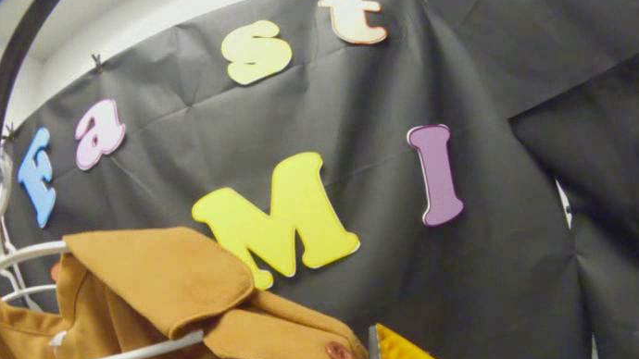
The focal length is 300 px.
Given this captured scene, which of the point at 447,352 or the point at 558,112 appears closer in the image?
the point at 558,112

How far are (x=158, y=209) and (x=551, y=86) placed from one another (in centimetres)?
108.2

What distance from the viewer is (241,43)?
2.749 feet

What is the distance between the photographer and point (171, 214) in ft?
2.335

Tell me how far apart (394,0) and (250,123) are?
763 mm

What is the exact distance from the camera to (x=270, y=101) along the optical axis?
78.7 cm

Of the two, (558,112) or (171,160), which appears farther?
(171,160)

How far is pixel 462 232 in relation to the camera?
73.9 centimetres

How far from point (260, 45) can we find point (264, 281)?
78.2 cm

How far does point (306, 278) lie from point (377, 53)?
2.507 ft

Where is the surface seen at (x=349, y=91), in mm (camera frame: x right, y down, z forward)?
(77, -280, 786)

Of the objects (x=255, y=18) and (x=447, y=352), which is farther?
(x=255, y=18)

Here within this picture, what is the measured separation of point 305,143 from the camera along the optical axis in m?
0.762

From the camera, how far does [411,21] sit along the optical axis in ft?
2.860

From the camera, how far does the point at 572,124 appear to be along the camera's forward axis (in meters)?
0.520

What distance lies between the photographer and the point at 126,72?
0.783 meters

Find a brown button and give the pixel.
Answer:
[342,353]

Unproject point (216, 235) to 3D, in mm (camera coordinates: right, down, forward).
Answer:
(-264, 153, 704)

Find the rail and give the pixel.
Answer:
(31, 10)
